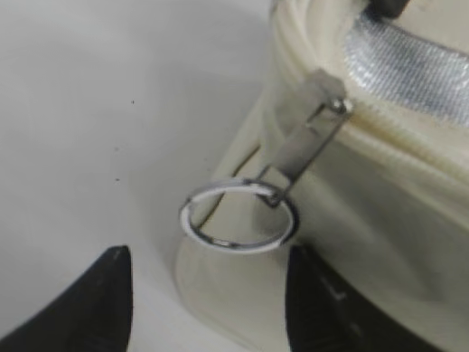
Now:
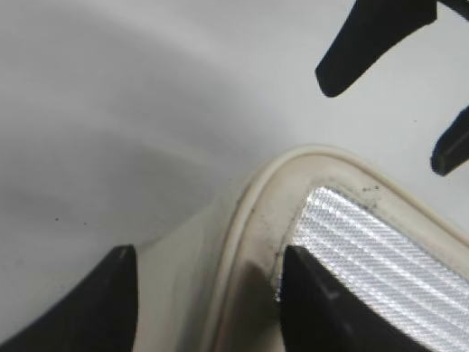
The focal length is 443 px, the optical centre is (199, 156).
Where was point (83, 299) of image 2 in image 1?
on the gripper
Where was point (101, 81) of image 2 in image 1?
out of view
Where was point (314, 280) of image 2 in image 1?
on the gripper
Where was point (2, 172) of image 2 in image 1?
[183, 13]
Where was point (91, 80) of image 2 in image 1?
out of view
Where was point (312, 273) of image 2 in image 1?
on the gripper
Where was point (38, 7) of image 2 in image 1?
out of view
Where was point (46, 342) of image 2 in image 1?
on the gripper
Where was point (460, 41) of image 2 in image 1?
out of view
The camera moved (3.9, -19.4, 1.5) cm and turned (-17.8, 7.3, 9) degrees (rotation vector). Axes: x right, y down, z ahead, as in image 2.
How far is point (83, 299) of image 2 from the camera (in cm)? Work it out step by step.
Match in image 1: it moves with the camera, so can't triangulate
Depth ≈ 8.8 cm
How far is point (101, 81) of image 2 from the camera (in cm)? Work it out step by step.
Match in image 1: out of view, so can't triangulate
Depth ≈ 28.7 cm
